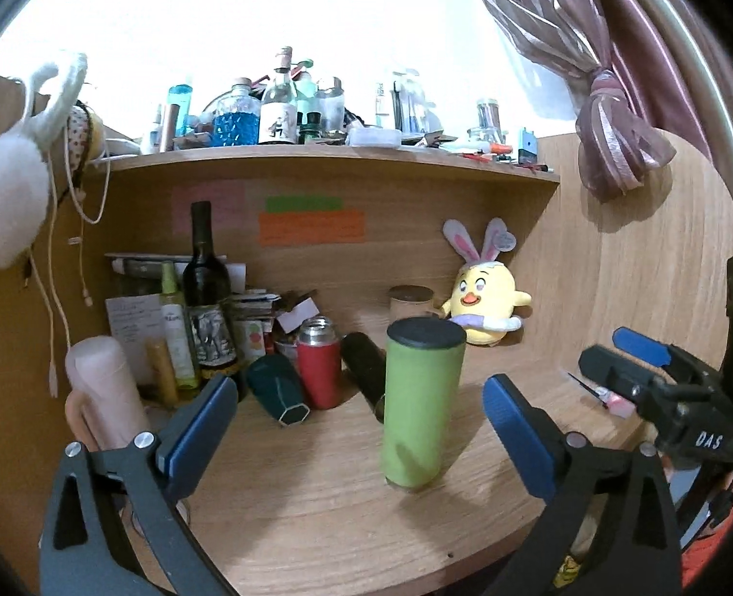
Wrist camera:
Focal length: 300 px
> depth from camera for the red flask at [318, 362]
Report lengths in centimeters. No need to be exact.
38 centimeters
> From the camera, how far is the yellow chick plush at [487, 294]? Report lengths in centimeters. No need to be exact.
56 centimeters
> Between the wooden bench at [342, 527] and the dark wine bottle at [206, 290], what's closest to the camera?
the wooden bench
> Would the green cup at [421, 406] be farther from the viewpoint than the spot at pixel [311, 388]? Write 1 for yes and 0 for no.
0
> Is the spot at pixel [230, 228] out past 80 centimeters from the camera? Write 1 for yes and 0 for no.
0
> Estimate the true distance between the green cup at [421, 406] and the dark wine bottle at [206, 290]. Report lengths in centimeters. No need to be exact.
30 centimeters
